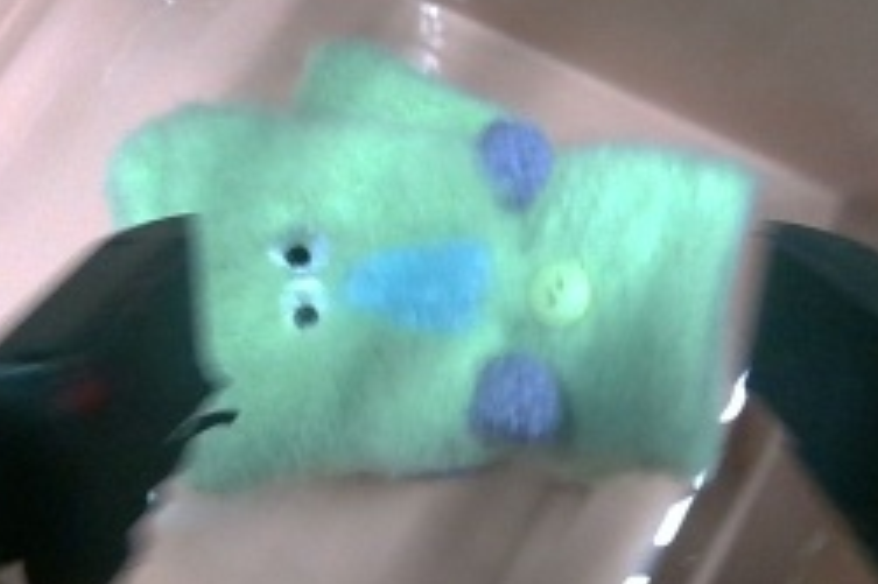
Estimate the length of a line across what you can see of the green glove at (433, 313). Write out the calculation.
True size: about 7.4 cm
Opposite edges: (426, 79), (439, 470)
Size in the image = sqrt((439 - 426)^2 + (470 - 79)^2) = 391 px
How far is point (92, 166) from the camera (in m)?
0.200
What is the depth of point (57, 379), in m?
0.062
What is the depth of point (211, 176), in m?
0.136
